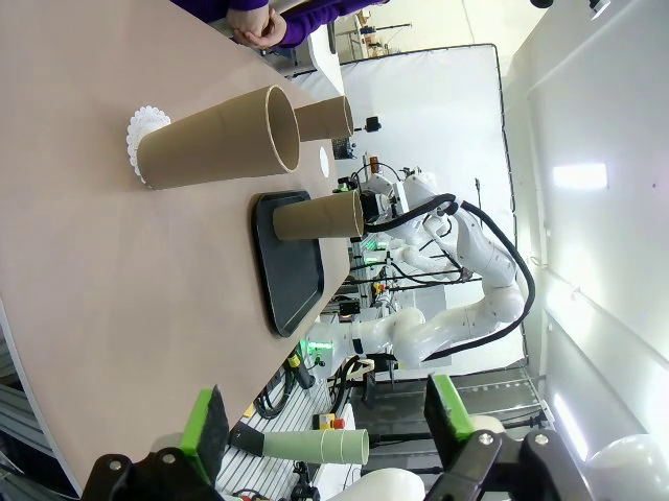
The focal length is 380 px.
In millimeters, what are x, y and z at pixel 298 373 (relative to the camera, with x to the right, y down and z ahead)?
(-83, 324, 1040)

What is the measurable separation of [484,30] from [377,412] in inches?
173.65

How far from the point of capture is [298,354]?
1.053 metres

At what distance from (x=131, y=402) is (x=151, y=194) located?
0.217 meters

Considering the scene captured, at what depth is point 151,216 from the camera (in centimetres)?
37.7

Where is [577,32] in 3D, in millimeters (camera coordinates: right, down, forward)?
(2267, -2055, 2458)

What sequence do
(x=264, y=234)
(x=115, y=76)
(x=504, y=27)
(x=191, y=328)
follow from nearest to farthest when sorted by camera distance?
(x=115, y=76) → (x=191, y=328) → (x=264, y=234) → (x=504, y=27)

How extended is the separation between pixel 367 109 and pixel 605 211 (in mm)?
2594

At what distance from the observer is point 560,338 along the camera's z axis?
3.417m

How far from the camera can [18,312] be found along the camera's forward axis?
20.7 centimetres

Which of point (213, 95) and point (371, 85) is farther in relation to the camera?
point (371, 85)

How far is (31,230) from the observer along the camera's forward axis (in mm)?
226

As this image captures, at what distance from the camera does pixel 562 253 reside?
3.405 meters

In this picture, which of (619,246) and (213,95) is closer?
(213,95)

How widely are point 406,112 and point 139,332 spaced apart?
3.945 m

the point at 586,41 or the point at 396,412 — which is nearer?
the point at 586,41

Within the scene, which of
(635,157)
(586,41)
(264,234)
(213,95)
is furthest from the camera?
(586,41)

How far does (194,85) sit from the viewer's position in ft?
1.563

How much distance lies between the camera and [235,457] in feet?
2.398

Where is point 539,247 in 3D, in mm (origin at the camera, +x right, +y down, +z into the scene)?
(2467, -130, 3942)

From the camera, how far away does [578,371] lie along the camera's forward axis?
2.991 meters

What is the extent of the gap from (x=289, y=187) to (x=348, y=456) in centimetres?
63.3

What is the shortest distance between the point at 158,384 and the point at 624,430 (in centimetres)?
327.8
